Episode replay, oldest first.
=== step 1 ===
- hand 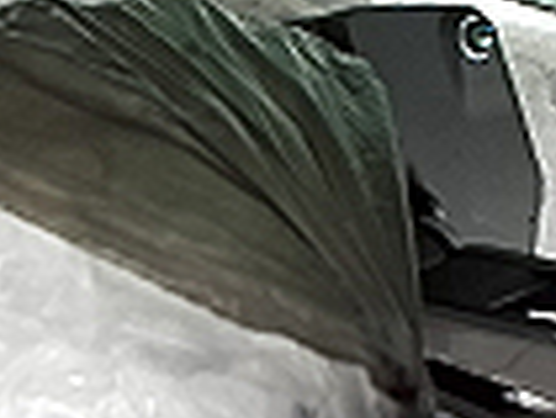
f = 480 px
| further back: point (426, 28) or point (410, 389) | point (426, 28) |
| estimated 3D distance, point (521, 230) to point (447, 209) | 4.7 inches |
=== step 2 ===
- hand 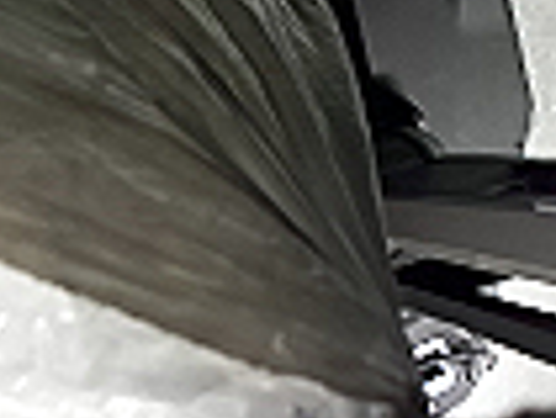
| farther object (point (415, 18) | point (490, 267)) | point (415, 18) |
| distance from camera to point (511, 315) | 10.0 inches |
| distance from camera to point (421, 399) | 5.0 inches |
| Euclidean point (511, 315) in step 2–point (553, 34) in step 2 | 49.3 inches |
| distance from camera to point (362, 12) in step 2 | 19.2 inches |
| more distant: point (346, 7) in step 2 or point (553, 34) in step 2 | point (553, 34) in step 2 |
